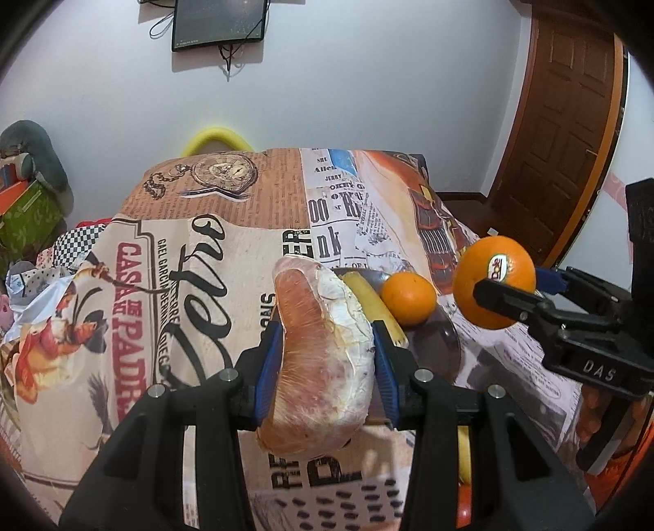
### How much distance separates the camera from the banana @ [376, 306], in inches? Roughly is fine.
9

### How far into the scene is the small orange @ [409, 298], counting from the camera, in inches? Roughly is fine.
10

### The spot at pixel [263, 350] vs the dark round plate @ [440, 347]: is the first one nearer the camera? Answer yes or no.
yes

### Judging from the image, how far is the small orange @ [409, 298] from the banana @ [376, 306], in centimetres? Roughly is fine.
4

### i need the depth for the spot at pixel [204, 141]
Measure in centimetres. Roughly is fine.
95

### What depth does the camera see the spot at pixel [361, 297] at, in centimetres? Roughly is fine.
25

